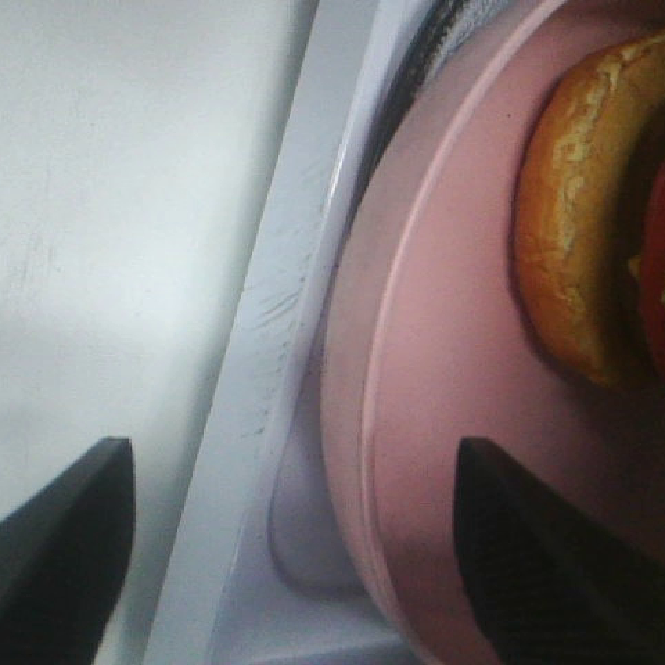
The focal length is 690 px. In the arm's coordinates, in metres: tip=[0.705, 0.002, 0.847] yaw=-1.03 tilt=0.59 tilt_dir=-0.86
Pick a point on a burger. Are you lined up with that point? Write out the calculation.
Burger: pixel (628, 211)
Going straight down, the gripper lands at: (108, 339)
Offset right in the picture: about 0.128 m
Offset up in the picture: about 0.036 m
Picture right, in the arm's axes = (cos(yaw), sin(yaw)) = (cos(-1.03), sin(-1.03)) = (0.515, -0.857)
Picture up, in the arm's axes = (-sin(yaw), cos(yaw)) = (0.857, 0.515)
Move = offset right * picture right + offset up * picture up = 0.128 * (0.515, -0.857) + 0.036 * (0.857, 0.515) = (0.097, -0.091) m
Target = tip + move = (0.705, 0.002) + (0.097, -0.091) = (0.802, -0.089) m
Length of the move = sqrt(0.097^2 + (-0.091)^2) = 0.133 m
Lined up (within 0.02 m)? 0.133 >= 0.02, so no
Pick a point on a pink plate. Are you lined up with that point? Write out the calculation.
Pink plate: pixel (434, 360)
Going straight down, the gripper lands at: (108, 339)
Offset right in the picture: about 0.079 m
Offset up in the picture: about -0.007 m
Picture right, in the arm's axes = (cos(yaw), sin(yaw)) = (cos(-1.03), sin(-1.03)) = (0.515, -0.857)
Picture up, in the arm's axes = (-sin(yaw), cos(yaw)) = (0.857, 0.515)
Move = offset right * picture right + offset up * picture up = 0.079 * (0.515, -0.857) + (-0.007) * (0.857, 0.515) = (0.035, -0.071) m
Target = tip + move = (0.705, 0.002) + (0.035, -0.071) = (0.740, -0.069) m
Length of the move = sqrt(0.035^2 + (-0.071)^2) = 0.079 m
Lined up (within 0.02 m)? 0.079 >= 0.02, so no
